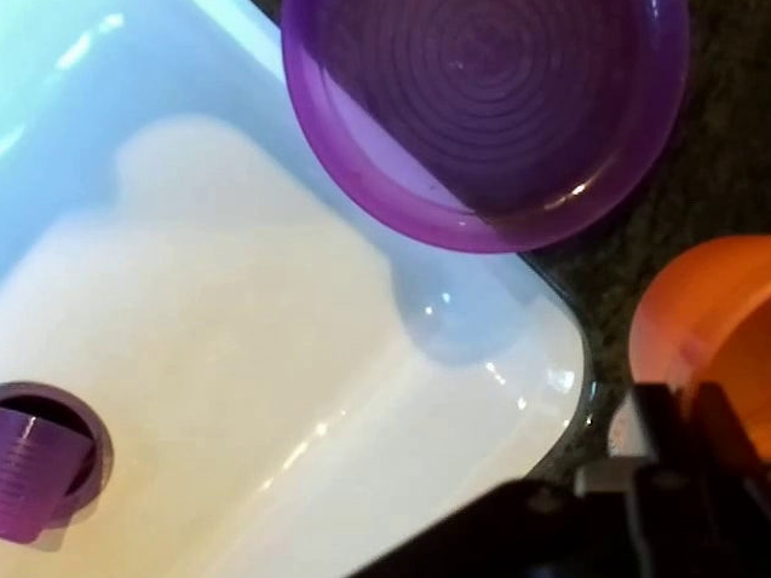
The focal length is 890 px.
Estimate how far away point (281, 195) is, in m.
0.630
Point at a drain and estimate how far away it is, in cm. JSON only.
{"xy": [63, 409], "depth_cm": 65.8}
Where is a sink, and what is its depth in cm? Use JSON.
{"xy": [216, 301], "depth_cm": 65.0}
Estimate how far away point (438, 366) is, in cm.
66.0
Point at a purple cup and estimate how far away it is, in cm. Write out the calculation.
Position in the image: (22, 477)
Edge pixels: (3, 539), (43, 418)
Span in pixels = √((43 - 3)² + (539 - 418)²) = 127 px
Physical span ≈ 9.9 cm
Distance from the camera = focal length × physical span / span in pixels = 890 × 9.9 / 127 = 69.4 cm
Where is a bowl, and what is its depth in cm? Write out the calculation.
Position in the image: (488, 71)
Edge pixels: (287, 84), (686, 84)
Span in pixels = 686 - 287 = 399 px
Physical span ≈ 18.5 cm
Distance from the camera = focal length × physical span / span in pixels = 890 × 18.5 / 399 = 41.3 cm
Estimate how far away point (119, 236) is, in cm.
62.4
